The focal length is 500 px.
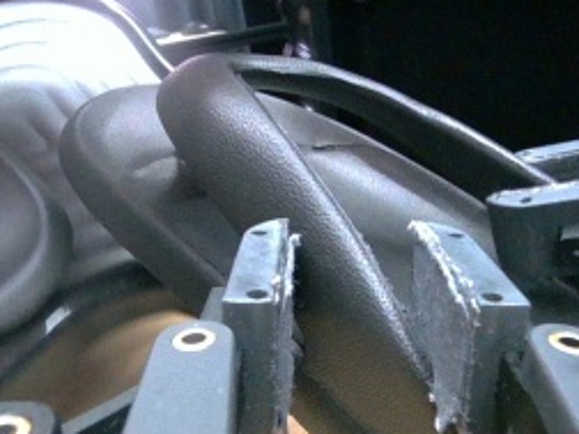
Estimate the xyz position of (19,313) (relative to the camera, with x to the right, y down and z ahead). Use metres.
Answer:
(-0.094, 0.034, 0.174)

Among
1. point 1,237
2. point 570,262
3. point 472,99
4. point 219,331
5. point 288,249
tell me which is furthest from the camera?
point 472,99

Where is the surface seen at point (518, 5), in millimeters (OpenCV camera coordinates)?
(525, -485, 1141)

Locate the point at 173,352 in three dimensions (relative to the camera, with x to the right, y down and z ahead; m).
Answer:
(-0.015, 0.018, 0.066)

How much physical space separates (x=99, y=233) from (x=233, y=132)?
0.342ft

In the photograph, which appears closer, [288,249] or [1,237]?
[288,249]

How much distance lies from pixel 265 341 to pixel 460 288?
1.27 inches

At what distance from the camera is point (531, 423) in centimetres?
6.4

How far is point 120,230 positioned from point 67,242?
0.061m

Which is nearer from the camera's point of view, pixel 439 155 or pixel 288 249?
pixel 288 249

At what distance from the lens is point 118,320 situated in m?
0.199

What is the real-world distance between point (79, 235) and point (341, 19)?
1460mm

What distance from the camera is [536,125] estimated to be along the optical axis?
1.189 metres

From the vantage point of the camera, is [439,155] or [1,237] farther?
[1,237]

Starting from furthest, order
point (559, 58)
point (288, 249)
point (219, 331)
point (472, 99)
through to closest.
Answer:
point (472, 99) > point (559, 58) > point (288, 249) > point (219, 331)

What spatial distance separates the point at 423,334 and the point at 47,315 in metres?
0.145

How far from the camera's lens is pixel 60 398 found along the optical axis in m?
0.185

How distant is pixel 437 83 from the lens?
1.388m

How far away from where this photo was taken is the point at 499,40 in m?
1.202

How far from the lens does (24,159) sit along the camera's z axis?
0.255 meters

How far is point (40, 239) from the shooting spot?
18.8 centimetres

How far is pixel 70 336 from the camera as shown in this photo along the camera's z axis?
0.607 feet

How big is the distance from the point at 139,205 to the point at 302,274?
64mm
